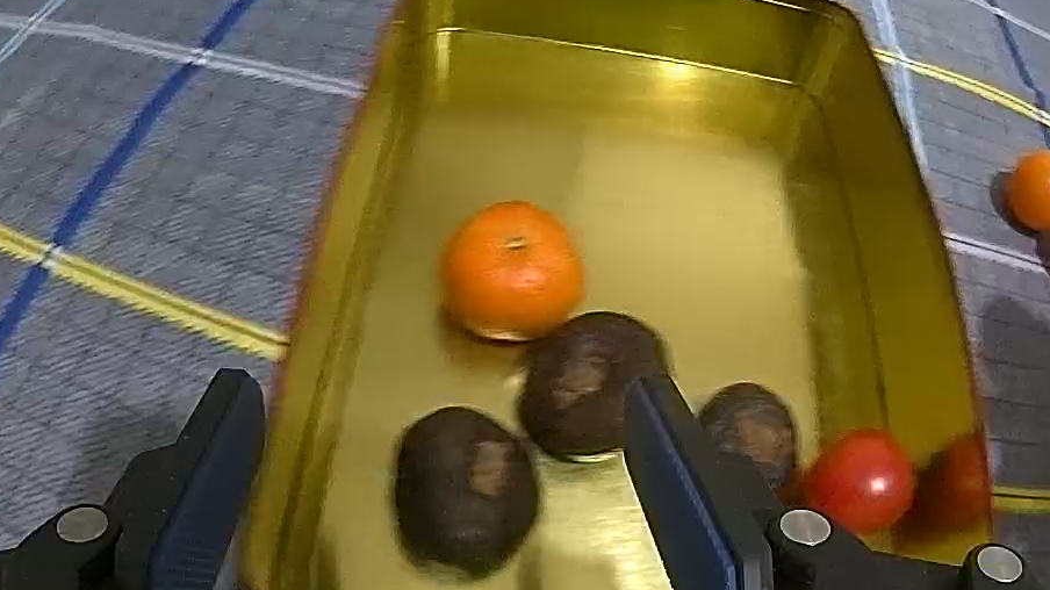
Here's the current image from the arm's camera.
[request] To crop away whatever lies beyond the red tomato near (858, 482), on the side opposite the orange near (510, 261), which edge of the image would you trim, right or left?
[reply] right
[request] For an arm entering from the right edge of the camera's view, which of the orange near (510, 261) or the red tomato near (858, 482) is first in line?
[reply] the red tomato
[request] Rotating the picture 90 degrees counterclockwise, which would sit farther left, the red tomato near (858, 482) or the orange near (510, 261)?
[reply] the orange
